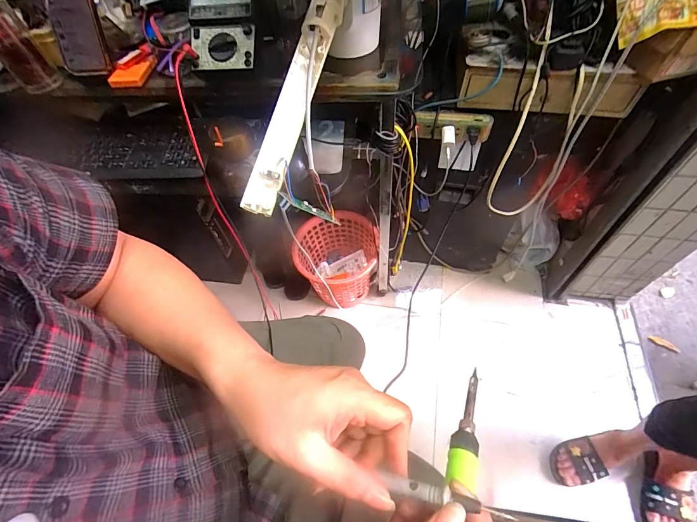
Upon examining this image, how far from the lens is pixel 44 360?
20.4 cm

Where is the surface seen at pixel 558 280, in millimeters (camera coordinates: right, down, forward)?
(709, 67, 1191)

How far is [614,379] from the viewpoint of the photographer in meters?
1.109

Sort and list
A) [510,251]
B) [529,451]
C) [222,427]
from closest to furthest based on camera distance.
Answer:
[222,427]
[529,451]
[510,251]

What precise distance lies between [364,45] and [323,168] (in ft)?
0.744

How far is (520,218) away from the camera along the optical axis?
119.4 centimetres

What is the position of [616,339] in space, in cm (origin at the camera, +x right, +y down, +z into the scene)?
(89.6, 26.3, 117.9)

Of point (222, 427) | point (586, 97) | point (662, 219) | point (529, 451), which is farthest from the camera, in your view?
point (529, 451)

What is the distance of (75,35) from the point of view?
25.86 inches

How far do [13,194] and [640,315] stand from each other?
1767mm

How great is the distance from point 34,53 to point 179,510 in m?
0.790

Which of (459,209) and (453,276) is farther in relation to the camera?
(453,276)

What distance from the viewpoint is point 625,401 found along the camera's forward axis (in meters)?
1.069

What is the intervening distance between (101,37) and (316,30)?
443 mm

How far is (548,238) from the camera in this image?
1238 millimetres

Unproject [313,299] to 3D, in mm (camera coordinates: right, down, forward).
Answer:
(-128, 140, 1295)

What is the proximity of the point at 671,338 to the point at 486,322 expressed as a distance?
0.739 meters

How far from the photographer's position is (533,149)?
0.802 m

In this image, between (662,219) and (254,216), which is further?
(254,216)

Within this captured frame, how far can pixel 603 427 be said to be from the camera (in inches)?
40.44

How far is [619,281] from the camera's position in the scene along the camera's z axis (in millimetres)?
1160

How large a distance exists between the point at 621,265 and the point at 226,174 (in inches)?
45.44
